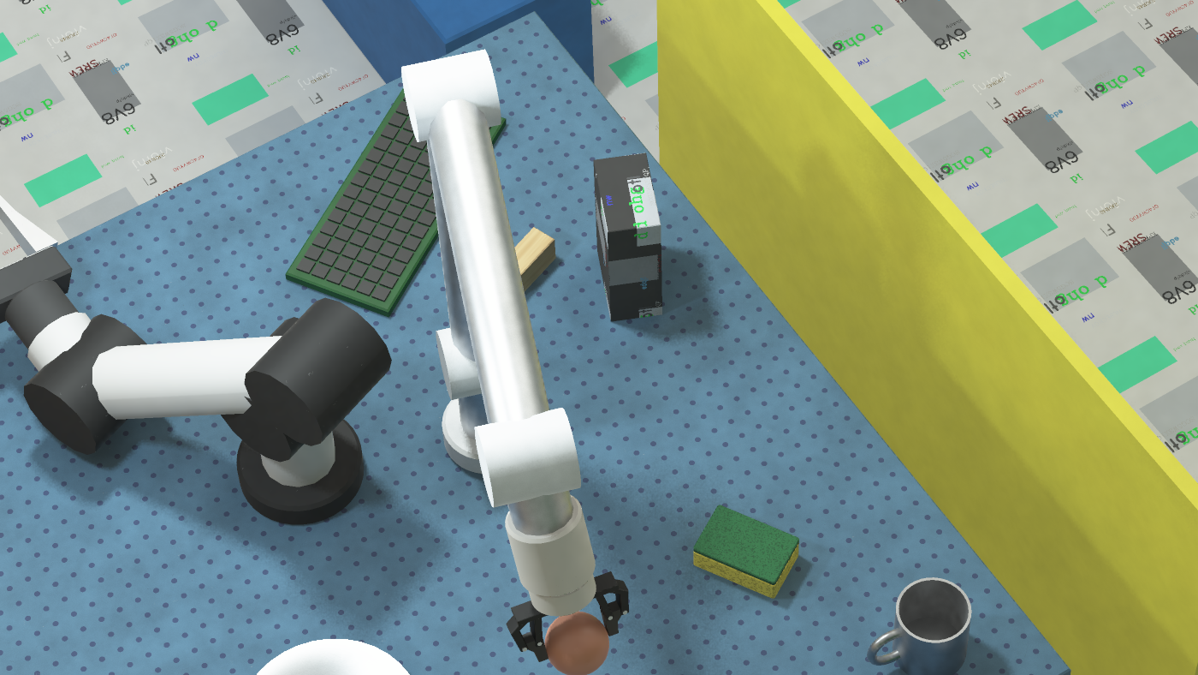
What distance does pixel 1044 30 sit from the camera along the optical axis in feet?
16.36

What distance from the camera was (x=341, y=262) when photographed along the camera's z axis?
3836 millimetres

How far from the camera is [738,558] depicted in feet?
11.74

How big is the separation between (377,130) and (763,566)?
0.74 meters

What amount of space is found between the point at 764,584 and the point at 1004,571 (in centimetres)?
58.4

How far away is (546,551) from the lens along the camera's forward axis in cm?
312.7

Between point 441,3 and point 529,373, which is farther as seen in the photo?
point 441,3

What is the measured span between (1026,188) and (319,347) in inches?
65.26

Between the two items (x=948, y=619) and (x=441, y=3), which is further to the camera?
(x=441, y=3)

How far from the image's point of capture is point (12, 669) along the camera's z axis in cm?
356.4

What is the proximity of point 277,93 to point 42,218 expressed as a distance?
1.279 ft

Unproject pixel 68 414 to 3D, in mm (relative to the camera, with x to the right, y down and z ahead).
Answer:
(-563, 81, 3617)

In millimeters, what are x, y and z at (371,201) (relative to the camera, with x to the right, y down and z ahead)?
(-259, -154, 3884)

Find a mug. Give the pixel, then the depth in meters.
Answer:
[928, 630], 3.559 meters

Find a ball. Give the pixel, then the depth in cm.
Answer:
(577, 643), 321.7 cm

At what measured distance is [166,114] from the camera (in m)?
4.94

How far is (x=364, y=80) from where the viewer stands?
4966 mm

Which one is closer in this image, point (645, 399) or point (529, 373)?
point (529, 373)

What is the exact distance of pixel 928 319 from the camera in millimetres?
3915
